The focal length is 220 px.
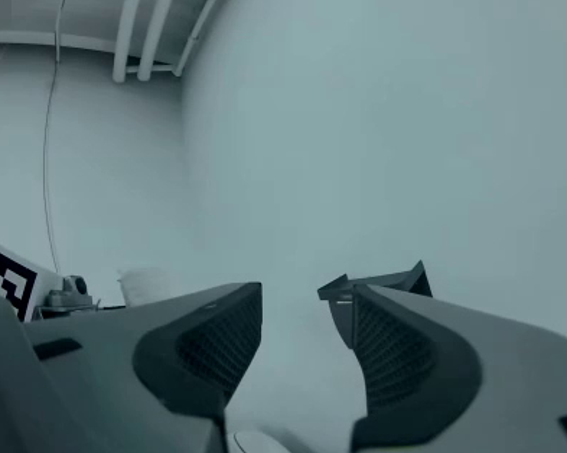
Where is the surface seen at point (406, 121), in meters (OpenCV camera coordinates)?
(0.223, -0.184, 0.327)

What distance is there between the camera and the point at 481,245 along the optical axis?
27.4 cm

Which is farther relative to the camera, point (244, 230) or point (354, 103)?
point (244, 230)

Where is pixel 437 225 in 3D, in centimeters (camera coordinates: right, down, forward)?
(26.2, 0.9, 32.4)

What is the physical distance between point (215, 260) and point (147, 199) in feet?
1.88

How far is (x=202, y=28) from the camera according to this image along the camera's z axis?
1069 millimetres

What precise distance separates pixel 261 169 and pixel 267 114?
182mm

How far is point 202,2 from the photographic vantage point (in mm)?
1044

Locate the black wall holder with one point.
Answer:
(375, 283)

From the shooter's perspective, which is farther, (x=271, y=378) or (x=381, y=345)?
(x=271, y=378)

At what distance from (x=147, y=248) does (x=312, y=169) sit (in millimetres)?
1086

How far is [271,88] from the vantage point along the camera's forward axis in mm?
607

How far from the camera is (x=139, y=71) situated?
1.16 m

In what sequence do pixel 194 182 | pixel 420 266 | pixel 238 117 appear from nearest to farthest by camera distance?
1. pixel 420 266
2. pixel 238 117
3. pixel 194 182

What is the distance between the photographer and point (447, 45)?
0.744 ft

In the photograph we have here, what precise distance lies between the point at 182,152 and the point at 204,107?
456 millimetres

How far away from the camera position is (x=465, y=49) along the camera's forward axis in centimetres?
20.9

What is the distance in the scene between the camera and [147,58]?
3.519 feet
